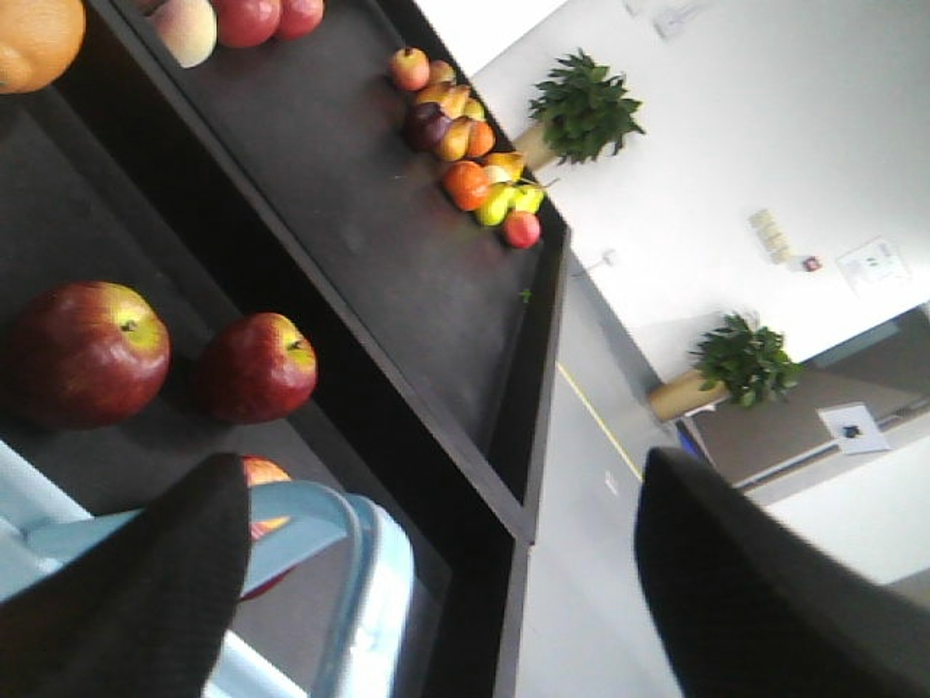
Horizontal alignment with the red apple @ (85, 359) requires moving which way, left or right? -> Left
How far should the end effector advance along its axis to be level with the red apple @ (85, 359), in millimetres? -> 230 millimetres
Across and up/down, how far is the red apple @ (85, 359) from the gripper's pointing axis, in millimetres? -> Left by 178 millimetres; down by 81 millimetres
